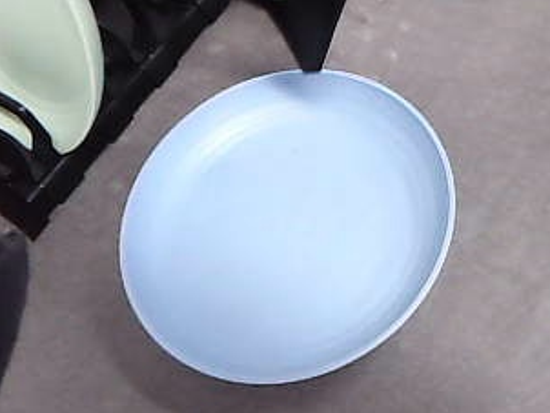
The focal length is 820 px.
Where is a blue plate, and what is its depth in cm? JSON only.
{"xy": [290, 217], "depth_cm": 50.1}
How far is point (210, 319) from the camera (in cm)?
47.2
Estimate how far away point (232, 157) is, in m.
0.534
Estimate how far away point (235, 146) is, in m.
0.536
